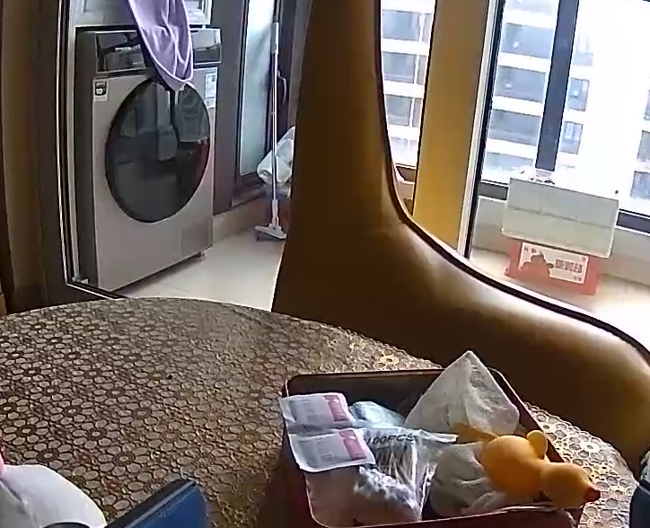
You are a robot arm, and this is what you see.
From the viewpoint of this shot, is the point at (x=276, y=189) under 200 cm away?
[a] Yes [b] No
[b]
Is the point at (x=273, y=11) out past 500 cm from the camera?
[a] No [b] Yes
[a]
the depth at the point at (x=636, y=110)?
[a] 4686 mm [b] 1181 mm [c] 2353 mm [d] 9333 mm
[c]
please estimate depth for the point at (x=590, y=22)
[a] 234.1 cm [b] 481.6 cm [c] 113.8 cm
[a]
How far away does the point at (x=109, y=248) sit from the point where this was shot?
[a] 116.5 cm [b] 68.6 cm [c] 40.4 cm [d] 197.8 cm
[d]
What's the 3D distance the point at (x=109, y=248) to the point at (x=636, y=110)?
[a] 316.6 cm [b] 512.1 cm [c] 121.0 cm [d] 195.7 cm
[d]
